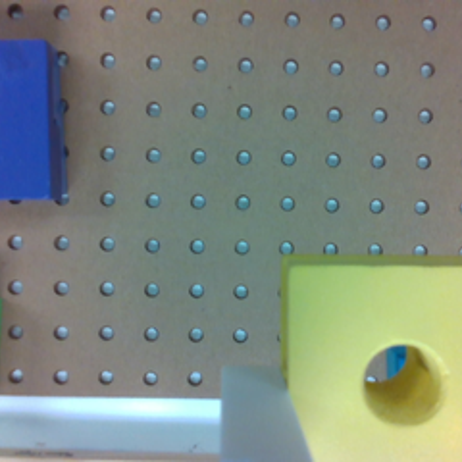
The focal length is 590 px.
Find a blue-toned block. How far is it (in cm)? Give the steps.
Position in the image: (0, 122)
Edges: (3, 41), (3, 199)
Size in the image = 199 − 41 = 158 px
True size ≈ 7.9 cm
Distance from the camera = focal length × true size / size in the image = 590 × 7.9 / 158 = 29.5 cm
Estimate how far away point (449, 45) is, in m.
0.33
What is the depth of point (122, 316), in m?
0.34
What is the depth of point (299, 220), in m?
0.33
